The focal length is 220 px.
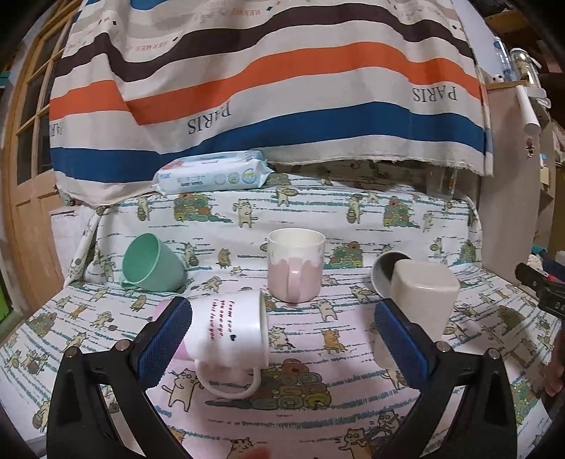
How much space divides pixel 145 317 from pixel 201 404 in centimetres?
16.9

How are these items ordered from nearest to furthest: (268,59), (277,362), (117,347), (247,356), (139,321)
(117,347) → (247,356) → (277,362) → (139,321) → (268,59)

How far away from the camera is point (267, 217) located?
370mm

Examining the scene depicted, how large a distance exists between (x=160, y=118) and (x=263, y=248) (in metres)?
0.346

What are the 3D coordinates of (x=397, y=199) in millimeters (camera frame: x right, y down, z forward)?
(233, -73, 390)

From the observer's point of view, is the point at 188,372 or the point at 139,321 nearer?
the point at 188,372

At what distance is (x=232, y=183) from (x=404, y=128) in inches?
13.39

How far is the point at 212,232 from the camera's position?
1.222 ft

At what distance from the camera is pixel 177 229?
1.207 ft

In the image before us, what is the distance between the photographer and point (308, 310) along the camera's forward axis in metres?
0.290

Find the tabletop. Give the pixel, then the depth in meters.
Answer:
(353,353), 0.206 meters

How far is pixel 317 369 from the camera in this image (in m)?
0.188

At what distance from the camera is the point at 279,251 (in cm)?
28.3

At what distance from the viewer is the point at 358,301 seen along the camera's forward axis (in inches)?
12.09

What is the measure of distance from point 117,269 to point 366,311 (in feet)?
1.556

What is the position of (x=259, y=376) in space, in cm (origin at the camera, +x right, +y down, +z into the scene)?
(-1.9, 11.9, 15.6)

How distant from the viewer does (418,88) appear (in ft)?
1.105

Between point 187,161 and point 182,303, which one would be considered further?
point 187,161
